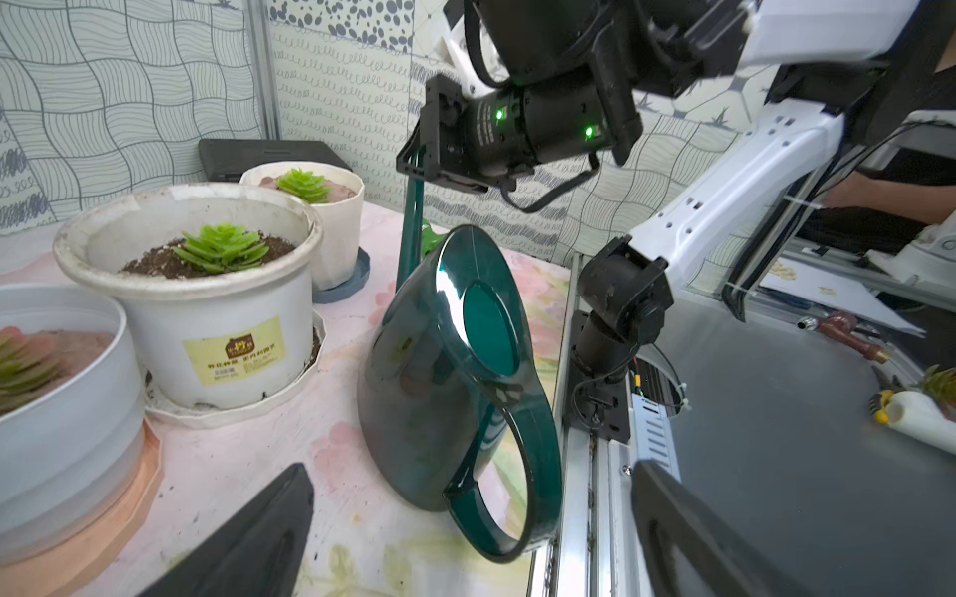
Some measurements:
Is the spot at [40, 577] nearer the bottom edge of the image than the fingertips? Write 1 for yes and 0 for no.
1.
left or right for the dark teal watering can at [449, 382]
Left, I think.
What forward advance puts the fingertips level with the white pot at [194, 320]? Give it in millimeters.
Estimated 137 millimeters.
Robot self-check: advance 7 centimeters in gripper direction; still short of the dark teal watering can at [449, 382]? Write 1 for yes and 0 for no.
1
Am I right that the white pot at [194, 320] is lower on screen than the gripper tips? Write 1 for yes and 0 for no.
0.
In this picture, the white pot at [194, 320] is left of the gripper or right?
The answer is left.
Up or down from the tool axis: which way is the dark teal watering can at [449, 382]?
Move down.
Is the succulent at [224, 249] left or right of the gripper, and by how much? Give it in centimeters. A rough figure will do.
Just about 20 centimeters to the left.
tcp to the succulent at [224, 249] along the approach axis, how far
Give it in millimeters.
About 193 millimeters.
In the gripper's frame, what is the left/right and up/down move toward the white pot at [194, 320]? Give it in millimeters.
It's 193 millimeters to the left and 34 millimeters down.
